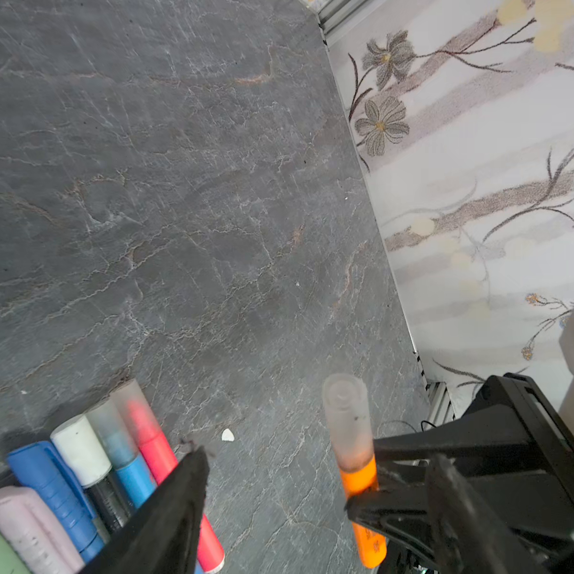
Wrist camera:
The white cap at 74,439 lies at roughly 16.5 centimeters from the camera.
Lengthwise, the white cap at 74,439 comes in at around 3.5 centimeters.
